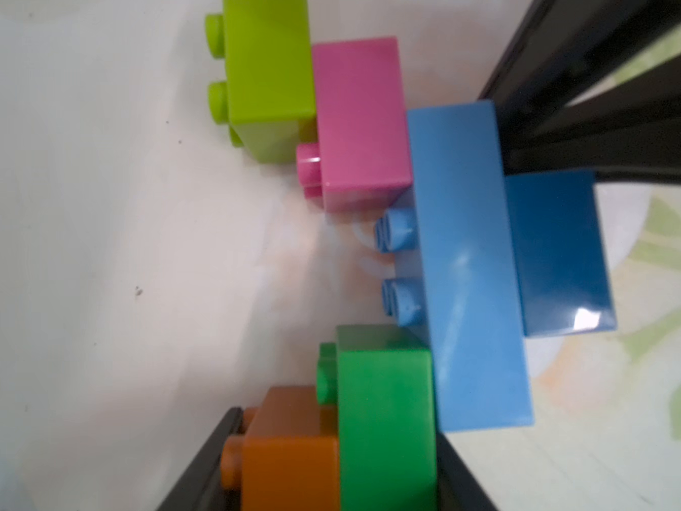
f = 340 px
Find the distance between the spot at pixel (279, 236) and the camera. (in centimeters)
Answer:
10.9
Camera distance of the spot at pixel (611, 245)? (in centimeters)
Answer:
10.9
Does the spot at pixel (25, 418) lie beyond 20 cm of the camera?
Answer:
No
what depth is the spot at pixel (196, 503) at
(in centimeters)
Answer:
6.5
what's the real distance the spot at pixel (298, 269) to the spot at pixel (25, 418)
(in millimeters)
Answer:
97
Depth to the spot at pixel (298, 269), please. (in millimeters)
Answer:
109
